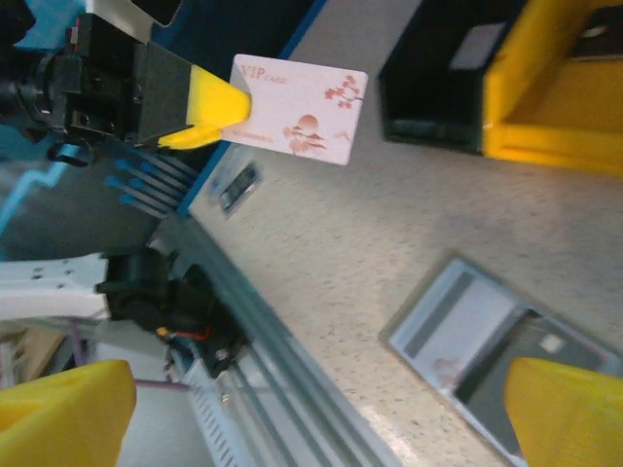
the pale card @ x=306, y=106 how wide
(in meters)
Around 0.068 m, I'd say.
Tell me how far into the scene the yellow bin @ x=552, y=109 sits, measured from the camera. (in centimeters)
Estimated at 32.7 cm.
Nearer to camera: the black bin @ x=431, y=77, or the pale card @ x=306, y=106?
Going with the pale card.
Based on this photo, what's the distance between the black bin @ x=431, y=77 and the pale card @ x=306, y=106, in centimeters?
That's roughly 25.1 cm.
